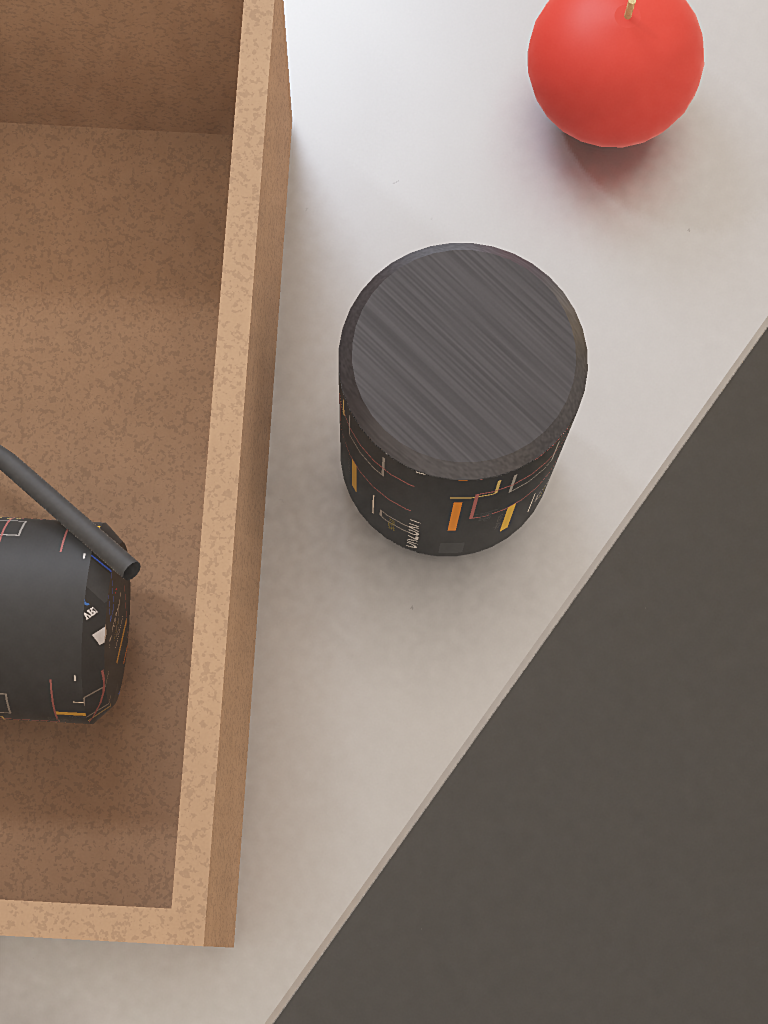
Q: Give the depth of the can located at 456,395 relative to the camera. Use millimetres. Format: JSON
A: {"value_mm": 509}
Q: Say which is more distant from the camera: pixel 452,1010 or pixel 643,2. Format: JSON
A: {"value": "pixel 452,1010"}
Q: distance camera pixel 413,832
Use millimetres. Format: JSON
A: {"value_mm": 1416}
